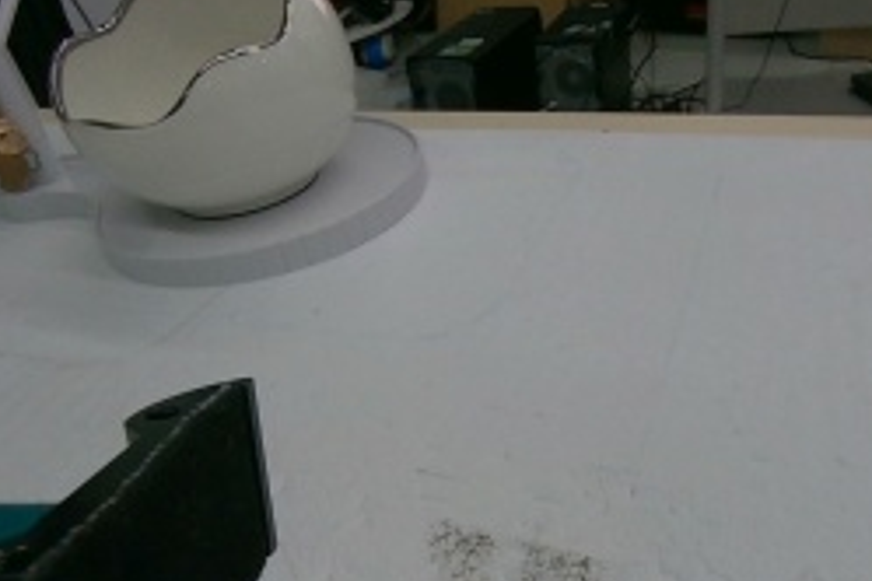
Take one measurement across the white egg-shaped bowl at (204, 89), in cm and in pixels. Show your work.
Real span ≈ 12.4 cm
Opposite edges: (64, 126), (350, 55)
Span in the image = √((350 − 64)² + (126 − 55)²) = 295 px
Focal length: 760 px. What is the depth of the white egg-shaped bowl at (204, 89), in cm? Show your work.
Distance from the camera = focal length × real span ÷ span in the image = 760 × 12.4 ÷ 295 = 31.9 cm
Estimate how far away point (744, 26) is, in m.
1.677
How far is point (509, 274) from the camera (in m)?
0.320
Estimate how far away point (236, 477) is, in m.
0.088
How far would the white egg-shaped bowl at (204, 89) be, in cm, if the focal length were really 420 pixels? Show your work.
Distance from the camera = focal length × real span ÷ span in the image = 420 × 12.4 ÷ 295 = 17.7 cm
